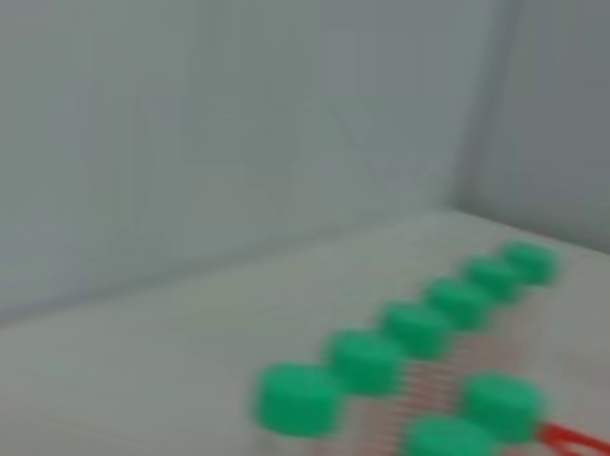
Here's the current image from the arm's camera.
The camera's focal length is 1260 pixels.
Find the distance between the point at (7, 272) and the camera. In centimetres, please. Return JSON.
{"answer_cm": 61.5}

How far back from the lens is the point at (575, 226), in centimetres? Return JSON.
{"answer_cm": 100.9}

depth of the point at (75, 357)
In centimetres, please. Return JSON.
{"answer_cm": 59.6}

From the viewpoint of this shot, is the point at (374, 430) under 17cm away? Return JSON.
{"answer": false}

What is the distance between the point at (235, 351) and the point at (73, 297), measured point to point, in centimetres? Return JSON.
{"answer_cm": 9.3}

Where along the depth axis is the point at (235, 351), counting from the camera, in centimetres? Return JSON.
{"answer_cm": 64.5}

